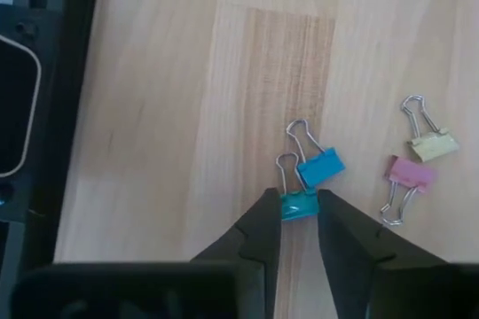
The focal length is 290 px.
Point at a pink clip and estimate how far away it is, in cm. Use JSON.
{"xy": [413, 175], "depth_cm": 9.5}
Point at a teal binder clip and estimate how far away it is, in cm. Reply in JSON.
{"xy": [299, 206], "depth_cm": 9.0}
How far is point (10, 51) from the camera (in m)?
0.08
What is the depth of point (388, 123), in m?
0.10
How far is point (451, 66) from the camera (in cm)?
9.9
